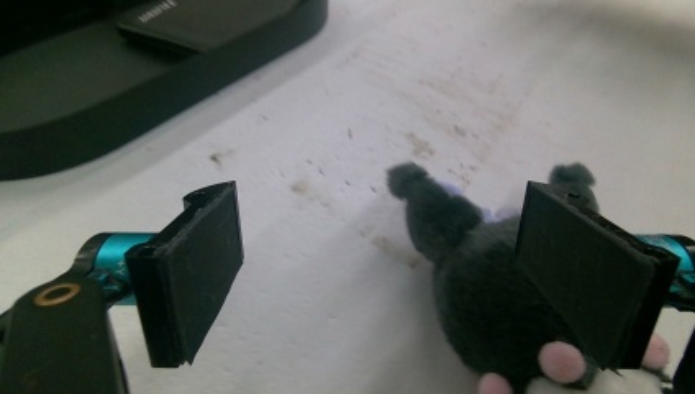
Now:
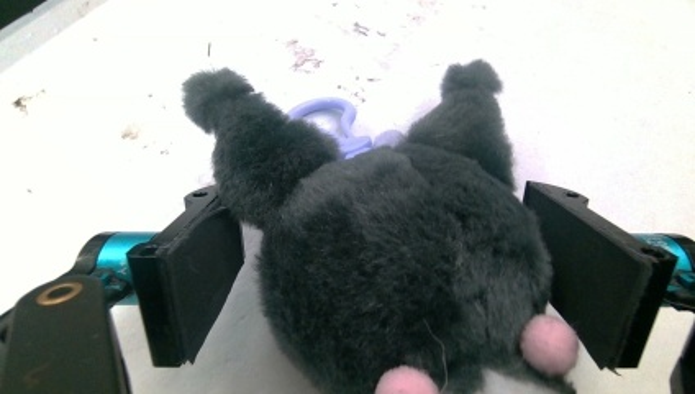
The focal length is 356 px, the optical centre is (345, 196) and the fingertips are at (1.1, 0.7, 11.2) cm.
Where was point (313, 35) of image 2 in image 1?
[425, 131]
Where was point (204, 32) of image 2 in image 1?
[344, 121]
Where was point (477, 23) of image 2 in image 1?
[544, 135]
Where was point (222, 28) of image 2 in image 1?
[357, 119]
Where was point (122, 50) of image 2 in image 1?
[284, 127]
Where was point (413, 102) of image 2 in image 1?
[506, 186]
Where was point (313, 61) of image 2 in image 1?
[428, 150]
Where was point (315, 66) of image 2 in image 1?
[430, 154]
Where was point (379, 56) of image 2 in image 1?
[476, 151]
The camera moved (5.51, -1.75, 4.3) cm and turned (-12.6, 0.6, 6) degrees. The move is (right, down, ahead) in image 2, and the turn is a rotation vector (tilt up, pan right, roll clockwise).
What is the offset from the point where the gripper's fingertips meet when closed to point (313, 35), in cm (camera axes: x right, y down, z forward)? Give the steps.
In image 1: (425, 131)
Lens distortion: small
Corrected for the turn = (425, 131) rotated by (12.6, -0.6, -6) degrees = (415, 37)
Shift in x = 415 - 313 = 102 px
Pixels from centre = 415 - 345 = 70 px
Depth = (focal length * move right - pixels from centre * move ahead) / shift = (356 * 5.51 - 70 * 4.3) / 102 = (1961.56 - 301) / 102 = 1660.56 / 102 = 16.3 cm
Right of the camera = (x - centre x) * depth / focal length = (313 - 345) * 16.3 / 356 = -1.5 cm
Down from the camera = (y - centre y) * depth / focal length = (35 - 196) * 16.3 / 356 = -7.4 cm
Offset = (right, down, depth) - fingertips = (-1.5, -7.4, 16.3) - (1.1, 0.7, 11.2) = (-2.6, -8.1, 5.1) cm
Between the fingers? no
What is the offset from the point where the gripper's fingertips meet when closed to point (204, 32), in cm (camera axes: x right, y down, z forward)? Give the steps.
In image 1: (344, 121)
Lens distortion: small
Corrected for the turn = (344, 121) rotated by (12.6, -0.6, -6) degrees = (327, 35)
Shift in x = 327 - 204 = 123 px
Pixels from centre = 327 - 345 = -18 px
Depth = (focal length * move right - pixels from centre * move ahead) / shift = (356 * 5.51 - (-18) * 4.3) / 123 = (1961.56 - (-77.4)) / 123 = 2038.96 / 123 = 16.6 cm
Right of the camera = (x - centre x) * depth / focal length = (204 - 345) * 16.6 / 356 = -6.6 cm
Down from the camera = (y - centre y) * depth / focal length = (32 - 196) * 16.6 / 356 = -7.6 cm
Offset = (right, down, depth) - fingertips = (-6.6, -7.6, 16.6) - (1.1, 0.7, 11.2) = (-7.7, -8.3, 5.4) cm
Between the fingers? no
